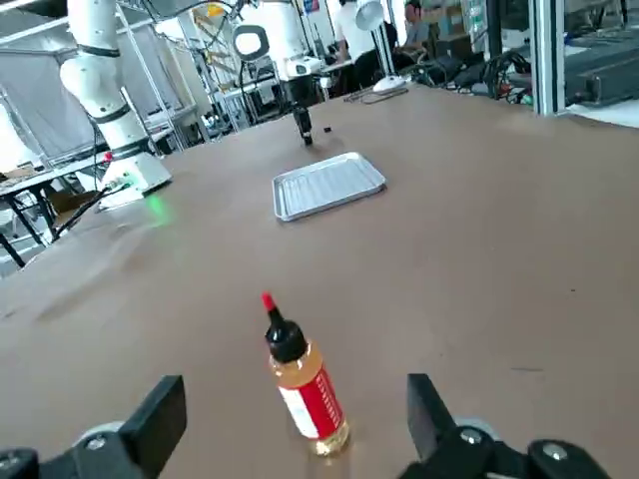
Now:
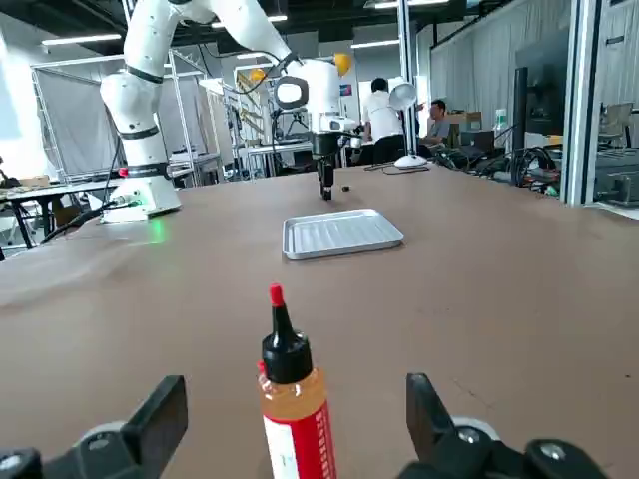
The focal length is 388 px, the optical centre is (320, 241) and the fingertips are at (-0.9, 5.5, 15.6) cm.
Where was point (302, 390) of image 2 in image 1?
[302, 363]
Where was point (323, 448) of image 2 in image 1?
[327, 399]
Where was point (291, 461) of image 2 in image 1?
[304, 412]
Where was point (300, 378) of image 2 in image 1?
[299, 355]
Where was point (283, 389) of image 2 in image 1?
[288, 366]
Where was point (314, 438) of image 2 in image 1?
[318, 394]
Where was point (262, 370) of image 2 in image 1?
[270, 354]
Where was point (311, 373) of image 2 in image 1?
[307, 350]
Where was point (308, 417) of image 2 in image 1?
[309, 381]
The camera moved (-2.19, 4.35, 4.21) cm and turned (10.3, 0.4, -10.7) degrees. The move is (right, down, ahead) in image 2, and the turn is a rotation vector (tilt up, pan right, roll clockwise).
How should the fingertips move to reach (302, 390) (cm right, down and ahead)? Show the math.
In image 1: (302, 363)
Lens distortion: small
Without the rotation = (302, 363) rotated by (-10.3, -0.4, 10.7) degrees = (267, 438)
Parallax in y = 438 - 390 = 48 px
Pixels from centre = 438 - 241 = 197 px
Depth = (focal length · move down - pixels from centre · move ahead) / parallax = (388 · 4.35 - 197 · 4.21) / 48 = (1687.8 - 829.37) / 48 = 858.43 / 48 = 17.9 cm
Right of the camera = (x - centre x) · depth / focal length = (302 - 320) · 17.9 / 388 = -0.8 cm
Down from the camera = (y - centre y) · depth / focal length = (390 - 241) · 17.9 / 388 = 6.9 cm
Offset = (right, down, depth) - fingertips = (-0.8, 6.9, 17.9) - (-0.9, 5.5, 15.6) = (0.1, 1.4, 2.3) cm
Is that point where the fingertips would close? no
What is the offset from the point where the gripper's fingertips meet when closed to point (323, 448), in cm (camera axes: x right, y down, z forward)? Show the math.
In image 1: (327, 399)
Lens distortion: small
Without the rotation = (327, 399) rotated by (-10.3, -0.4, 10.7) degrees = (286, 485)
Parallax in x = 286 - 323 = -37 px
Pixels from centre = 286 - 320 = -34 px
Depth = (focal length · move right - pixels from centre · move ahead) / parallax = (388 · (-2.19) - (-34) · 4.21) / (-37) = (-849.72 - (-143.14)) / (-37) = -706.58 / (-37) = 19.1 cm
Right of the camera = (x - centre x) · depth / focal length = (323 - 320) · 19.1 / 388 = 0.1 cm
Down from the camera = (y - centre y) · depth / focal length = (448 - 241) · 19.1 / 388 = 10.2 cm
Offset = (right, down, depth) - fingertips = (0.1, 10.2, 19.1) - (-0.9, 5.5, 15.6) = (1.0, 4.7, 3.5) cm
Is that point where the fingertips would close? no
